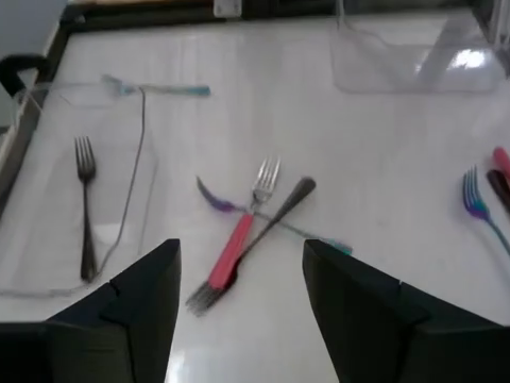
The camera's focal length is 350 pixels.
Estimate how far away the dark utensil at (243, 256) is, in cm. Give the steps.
Physical size ≈ 21.8 cm
Endpoints: (192, 311), (314, 182)
Size in pixels = √((314 - 192)² + (311 - 182)²) = 178 px
Depth = focal length · physical size / size in pixels = 350 · 21.8 / 178 = 42.9 cm
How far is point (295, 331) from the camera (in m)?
0.373
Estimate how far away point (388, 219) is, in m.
0.431
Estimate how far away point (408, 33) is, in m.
0.598
